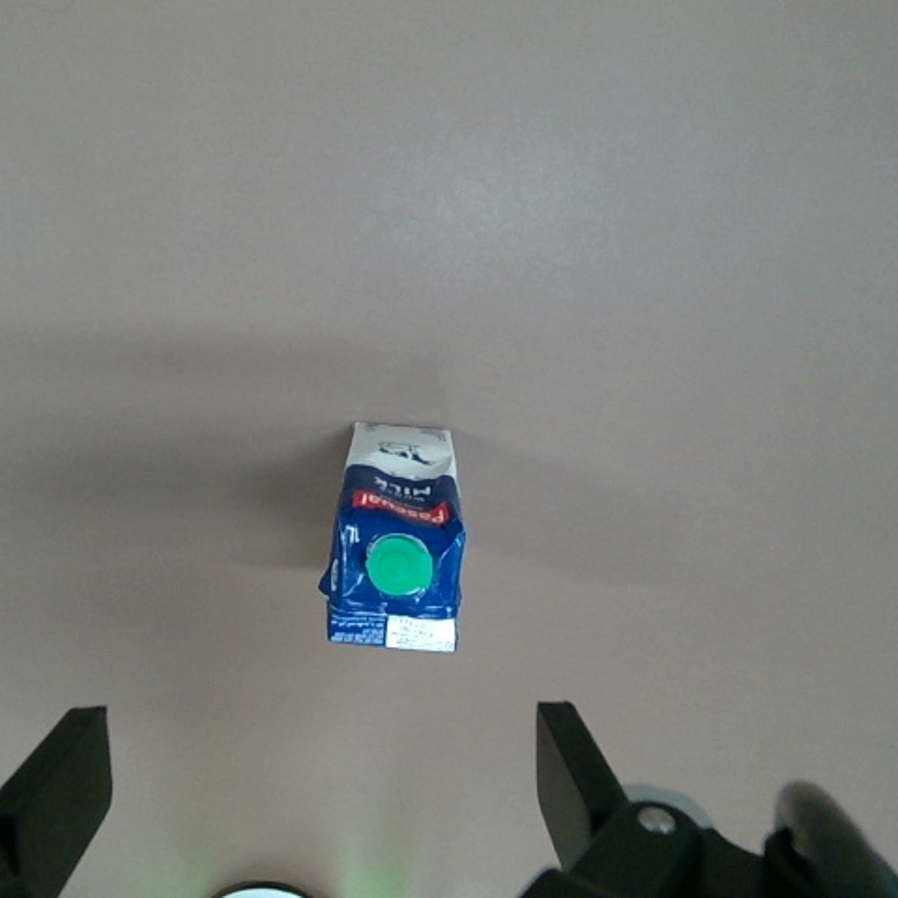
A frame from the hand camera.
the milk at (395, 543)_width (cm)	7.0
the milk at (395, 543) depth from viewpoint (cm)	38.0
